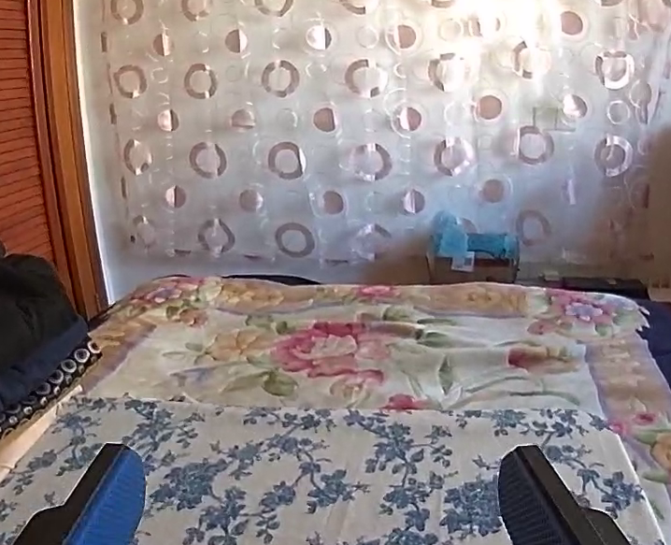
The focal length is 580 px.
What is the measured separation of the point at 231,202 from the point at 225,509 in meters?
1.954

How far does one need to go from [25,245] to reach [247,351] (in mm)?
557

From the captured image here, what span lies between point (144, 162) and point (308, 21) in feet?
2.788

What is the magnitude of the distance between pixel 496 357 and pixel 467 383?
0.129 m

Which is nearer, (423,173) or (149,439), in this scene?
(149,439)

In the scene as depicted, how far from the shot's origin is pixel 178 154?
87.90 inches

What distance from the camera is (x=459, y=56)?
6.523 ft

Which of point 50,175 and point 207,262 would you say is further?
point 207,262

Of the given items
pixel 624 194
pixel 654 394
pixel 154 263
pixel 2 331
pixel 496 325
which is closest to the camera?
pixel 2 331

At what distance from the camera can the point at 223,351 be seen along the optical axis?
48.17 inches

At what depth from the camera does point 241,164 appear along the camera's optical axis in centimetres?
221.0

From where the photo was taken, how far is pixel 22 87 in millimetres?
1148

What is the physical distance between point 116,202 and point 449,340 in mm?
1654

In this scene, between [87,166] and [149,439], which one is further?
[87,166]

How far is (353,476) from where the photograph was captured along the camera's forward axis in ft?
1.368

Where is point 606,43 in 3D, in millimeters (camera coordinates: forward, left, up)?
(1878, -986, 843)

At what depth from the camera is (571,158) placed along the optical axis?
79.33 inches

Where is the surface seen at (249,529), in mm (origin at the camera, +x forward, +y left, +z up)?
(365, 57, -171)

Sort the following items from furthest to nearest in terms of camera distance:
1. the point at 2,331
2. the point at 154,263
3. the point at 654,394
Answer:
the point at 154,263 → the point at 654,394 → the point at 2,331

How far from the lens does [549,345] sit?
46.19 inches

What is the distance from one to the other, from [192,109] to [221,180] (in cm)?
30.0

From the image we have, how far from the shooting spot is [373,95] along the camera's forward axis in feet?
6.801

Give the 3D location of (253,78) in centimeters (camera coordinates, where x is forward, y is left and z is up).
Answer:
(211.1, 30.0, 72.3)
